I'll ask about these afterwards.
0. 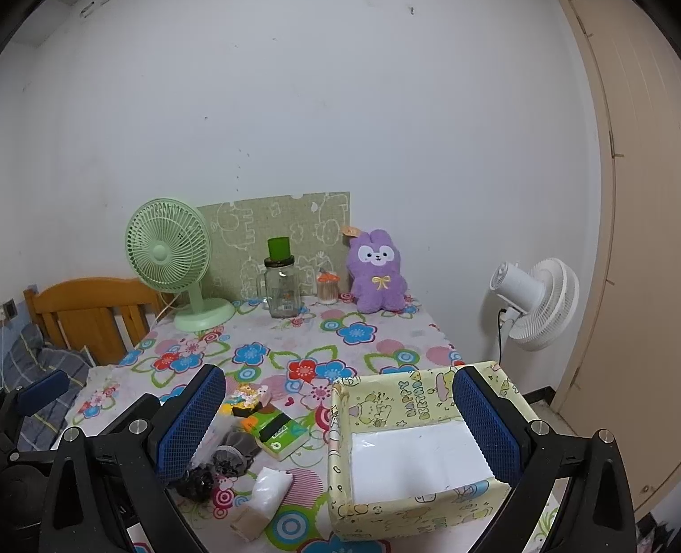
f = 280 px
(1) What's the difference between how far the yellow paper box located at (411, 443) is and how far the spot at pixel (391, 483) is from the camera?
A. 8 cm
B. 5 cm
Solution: B.
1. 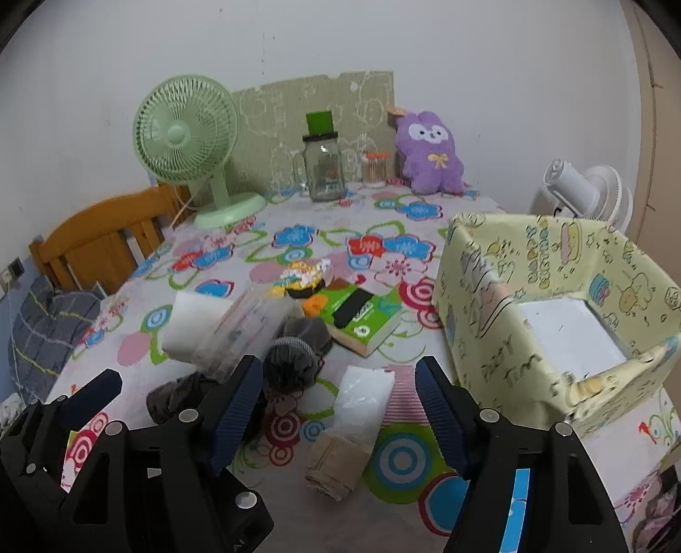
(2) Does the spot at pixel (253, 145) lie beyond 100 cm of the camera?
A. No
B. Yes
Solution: A.
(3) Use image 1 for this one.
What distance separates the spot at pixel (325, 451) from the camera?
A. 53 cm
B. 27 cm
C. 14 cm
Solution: C.
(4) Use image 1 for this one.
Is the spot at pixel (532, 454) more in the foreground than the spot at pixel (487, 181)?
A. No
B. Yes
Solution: B.
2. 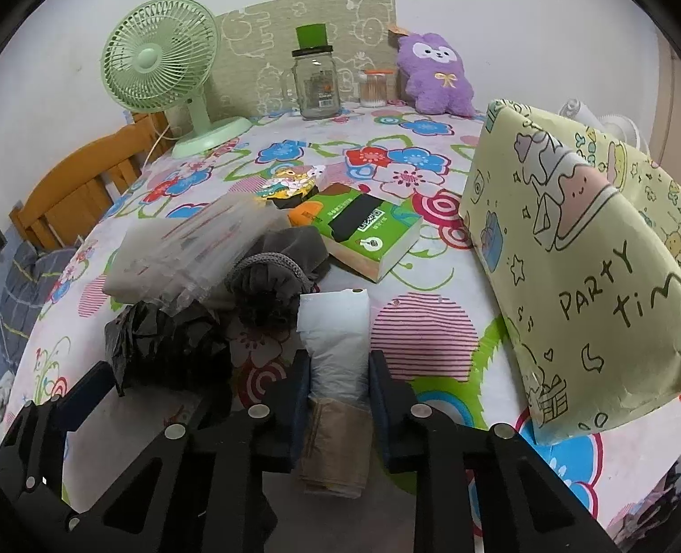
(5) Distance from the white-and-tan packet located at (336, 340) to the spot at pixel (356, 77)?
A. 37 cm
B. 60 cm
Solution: B.
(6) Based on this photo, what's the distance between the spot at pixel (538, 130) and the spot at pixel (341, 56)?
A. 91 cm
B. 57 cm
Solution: B.
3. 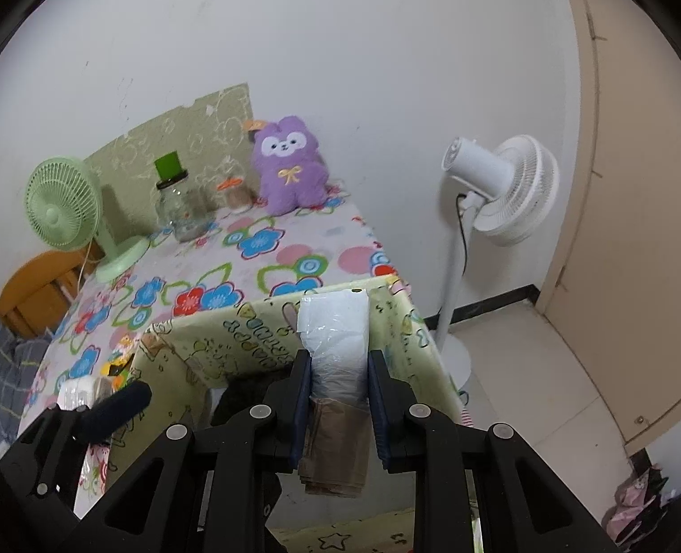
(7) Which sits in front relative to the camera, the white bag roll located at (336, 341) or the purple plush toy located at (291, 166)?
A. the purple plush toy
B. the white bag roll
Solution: B.
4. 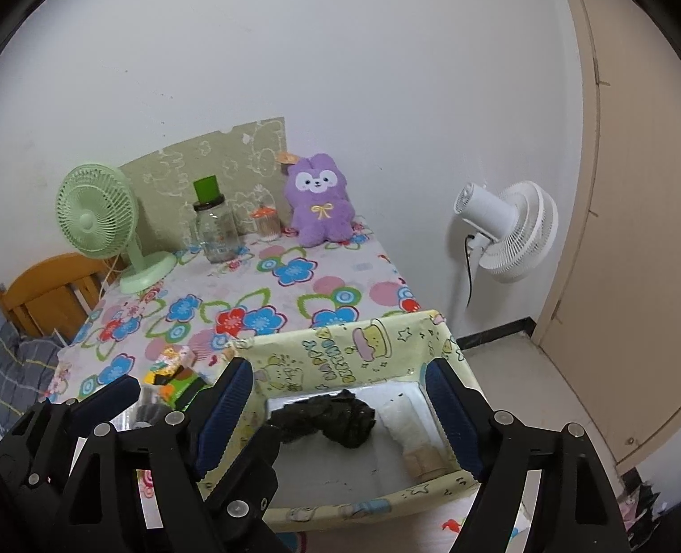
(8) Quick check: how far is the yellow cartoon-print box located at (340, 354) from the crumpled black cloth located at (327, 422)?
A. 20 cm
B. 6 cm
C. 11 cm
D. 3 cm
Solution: B.
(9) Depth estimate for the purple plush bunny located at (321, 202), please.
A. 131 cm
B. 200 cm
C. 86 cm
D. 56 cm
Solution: D.
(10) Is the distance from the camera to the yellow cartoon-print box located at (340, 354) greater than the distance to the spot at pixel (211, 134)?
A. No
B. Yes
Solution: A.
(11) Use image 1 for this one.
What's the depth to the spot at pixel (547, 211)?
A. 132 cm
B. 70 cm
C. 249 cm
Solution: B.
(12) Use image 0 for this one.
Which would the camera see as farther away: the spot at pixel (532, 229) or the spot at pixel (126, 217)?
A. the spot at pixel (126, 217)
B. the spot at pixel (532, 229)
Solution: B.
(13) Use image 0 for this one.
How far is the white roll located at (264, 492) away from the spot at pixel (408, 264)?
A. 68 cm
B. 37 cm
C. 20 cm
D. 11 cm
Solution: A.
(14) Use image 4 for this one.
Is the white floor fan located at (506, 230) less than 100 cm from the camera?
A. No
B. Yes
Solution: B.
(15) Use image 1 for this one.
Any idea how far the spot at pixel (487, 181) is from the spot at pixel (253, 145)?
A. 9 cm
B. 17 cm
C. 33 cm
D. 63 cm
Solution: D.
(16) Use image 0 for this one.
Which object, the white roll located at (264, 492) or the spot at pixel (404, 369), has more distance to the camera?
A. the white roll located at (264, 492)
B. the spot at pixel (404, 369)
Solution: B.
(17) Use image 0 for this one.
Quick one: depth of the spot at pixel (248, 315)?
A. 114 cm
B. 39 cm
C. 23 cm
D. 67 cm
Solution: D.
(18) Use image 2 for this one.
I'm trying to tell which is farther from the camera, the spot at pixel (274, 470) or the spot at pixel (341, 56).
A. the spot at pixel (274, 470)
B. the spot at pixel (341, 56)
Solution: B.
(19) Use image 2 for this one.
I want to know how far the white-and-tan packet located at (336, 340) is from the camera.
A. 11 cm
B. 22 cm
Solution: A.
